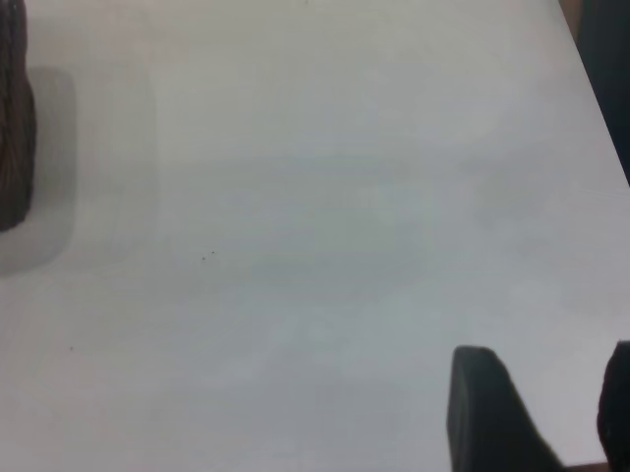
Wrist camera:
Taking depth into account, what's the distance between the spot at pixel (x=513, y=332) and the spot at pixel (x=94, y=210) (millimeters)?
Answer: 332
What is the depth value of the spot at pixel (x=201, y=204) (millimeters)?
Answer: 480
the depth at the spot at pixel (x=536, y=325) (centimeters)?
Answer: 43.8
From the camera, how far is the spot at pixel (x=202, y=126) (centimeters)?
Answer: 51.4
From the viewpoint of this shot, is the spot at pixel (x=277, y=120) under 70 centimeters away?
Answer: yep
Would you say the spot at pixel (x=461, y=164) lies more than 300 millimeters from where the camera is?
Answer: yep
